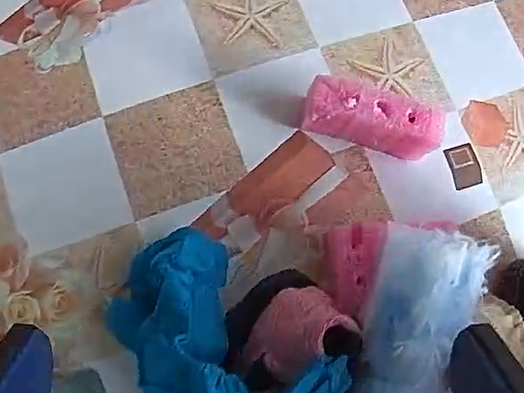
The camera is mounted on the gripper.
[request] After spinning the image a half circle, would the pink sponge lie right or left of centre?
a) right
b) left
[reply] b)
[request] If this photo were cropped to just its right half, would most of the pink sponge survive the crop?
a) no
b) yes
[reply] b)
